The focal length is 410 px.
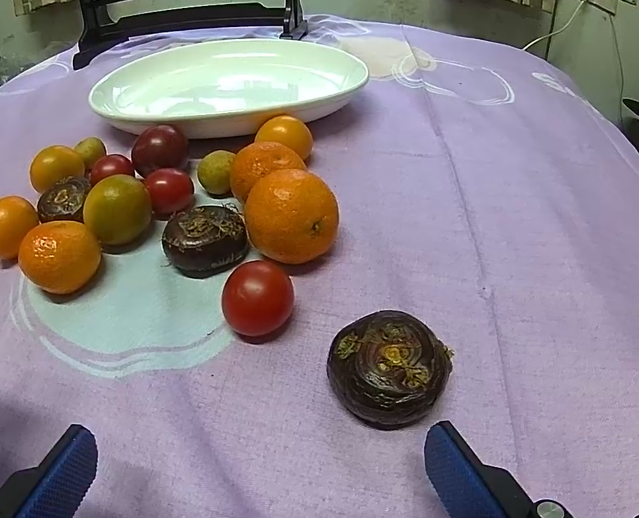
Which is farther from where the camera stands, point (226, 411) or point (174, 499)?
point (226, 411)

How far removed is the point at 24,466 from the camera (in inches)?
4.36

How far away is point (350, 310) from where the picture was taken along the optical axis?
0.181 metres

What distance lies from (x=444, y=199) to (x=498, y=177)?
2.51 inches

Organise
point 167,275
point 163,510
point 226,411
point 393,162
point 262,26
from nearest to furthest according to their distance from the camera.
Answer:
point 163,510, point 226,411, point 167,275, point 393,162, point 262,26

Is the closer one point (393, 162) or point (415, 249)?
point (415, 249)

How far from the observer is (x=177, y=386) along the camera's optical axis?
0.147m

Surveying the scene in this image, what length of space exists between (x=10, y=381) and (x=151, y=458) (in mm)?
82

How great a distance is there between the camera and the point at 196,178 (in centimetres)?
26.0

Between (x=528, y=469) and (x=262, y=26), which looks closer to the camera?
(x=528, y=469)

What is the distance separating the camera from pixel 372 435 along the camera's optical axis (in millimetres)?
138

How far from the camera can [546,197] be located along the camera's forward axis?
265mm

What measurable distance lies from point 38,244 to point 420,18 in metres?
1.200

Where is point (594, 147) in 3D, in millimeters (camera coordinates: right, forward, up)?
(295, 351, 128)

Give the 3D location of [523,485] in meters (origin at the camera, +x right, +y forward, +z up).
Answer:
(0.080, 0.122, -0.080)

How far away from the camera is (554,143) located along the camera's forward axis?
337 millimetres

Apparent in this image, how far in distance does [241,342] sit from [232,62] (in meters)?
0.374

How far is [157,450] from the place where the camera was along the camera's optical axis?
12.5 centimetres

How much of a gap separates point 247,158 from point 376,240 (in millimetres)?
83

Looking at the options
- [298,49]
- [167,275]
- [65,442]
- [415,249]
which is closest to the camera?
[65,442]

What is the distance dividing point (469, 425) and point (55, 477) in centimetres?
14.0

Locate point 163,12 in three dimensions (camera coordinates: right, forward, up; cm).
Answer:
(-23.3, 54.2, 41.2)

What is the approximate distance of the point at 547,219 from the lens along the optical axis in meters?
0.245
